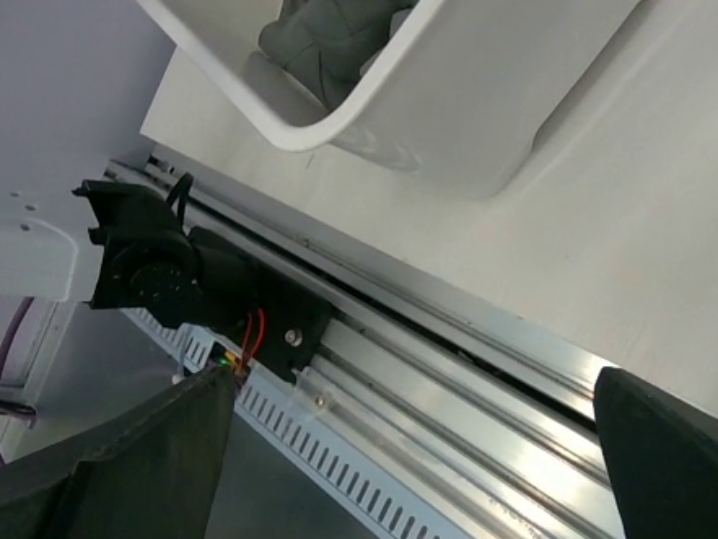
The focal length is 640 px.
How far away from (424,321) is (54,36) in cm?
50.5

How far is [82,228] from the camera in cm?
42.0

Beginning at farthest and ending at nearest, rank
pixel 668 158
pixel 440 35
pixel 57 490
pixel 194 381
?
pixel 668 158
pixel 440 35
pixel 194 381
pixel 57 490

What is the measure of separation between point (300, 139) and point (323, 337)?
217 mm

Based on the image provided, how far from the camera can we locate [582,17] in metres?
0.37

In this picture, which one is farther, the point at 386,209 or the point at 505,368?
the point at 386,209

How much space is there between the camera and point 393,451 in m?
0.43

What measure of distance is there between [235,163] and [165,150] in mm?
138

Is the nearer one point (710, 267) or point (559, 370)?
point (710, 267)

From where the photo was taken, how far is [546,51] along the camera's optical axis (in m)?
0.37

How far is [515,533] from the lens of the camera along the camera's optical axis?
360 mm

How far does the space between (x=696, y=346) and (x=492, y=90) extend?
18.1cm

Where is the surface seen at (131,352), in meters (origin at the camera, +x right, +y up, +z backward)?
(-0.225, -0.083, -0.653)

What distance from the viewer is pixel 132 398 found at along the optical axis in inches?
24.93

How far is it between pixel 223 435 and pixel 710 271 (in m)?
0.29

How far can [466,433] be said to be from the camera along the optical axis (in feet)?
1.30

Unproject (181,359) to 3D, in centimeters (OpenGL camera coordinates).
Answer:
(-16.1, -8.2, -59.6)

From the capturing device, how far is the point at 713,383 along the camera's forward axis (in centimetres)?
31.4

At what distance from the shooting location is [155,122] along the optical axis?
0.73m

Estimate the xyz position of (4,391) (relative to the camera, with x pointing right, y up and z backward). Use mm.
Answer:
(-405, -141, -761)

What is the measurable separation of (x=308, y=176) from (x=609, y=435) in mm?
442

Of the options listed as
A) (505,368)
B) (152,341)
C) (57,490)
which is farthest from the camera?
(152,341)

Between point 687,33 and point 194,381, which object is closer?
point 194,381
